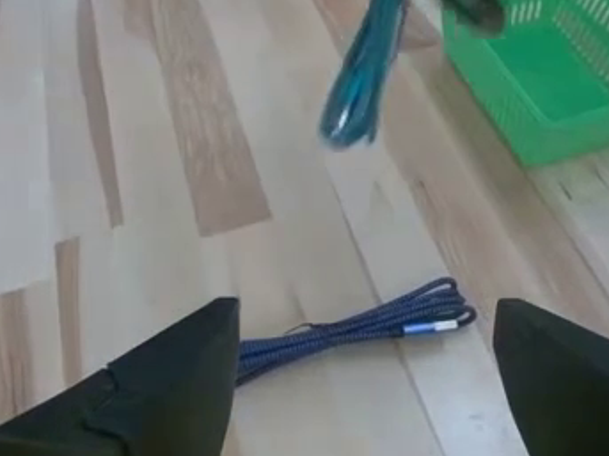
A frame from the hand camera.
how do i move the hand so it points straight at the green basket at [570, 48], left/right and up/down
Right 7.1 in, then up 1.0 in.

6 in forward along the gripper axis — would that still leave it short of the green basket?
Yes.

